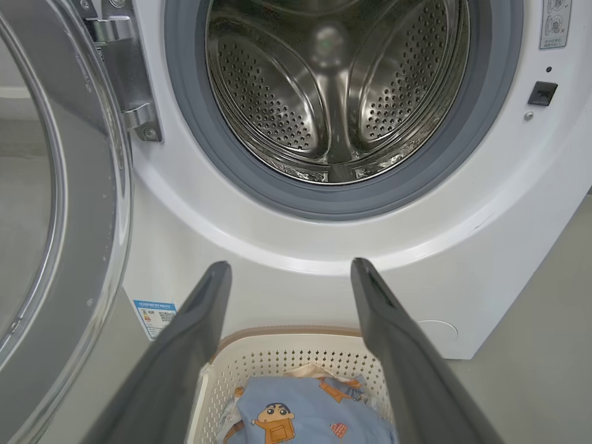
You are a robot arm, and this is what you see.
Looking at this photo, what's the depth of the point at [575, 287]? Answer in a sentence.
The distance from the camera to the point at [575, 287] is 27.6 inches.
The basket near [275, 355] nearer to the lens than the point at [51, 255]?
no
How far away from the viewer does the point at [213, 152] sit? Answer in a sentence.
The photo places the point at [213, 152] at a depth of 12.9 inches.
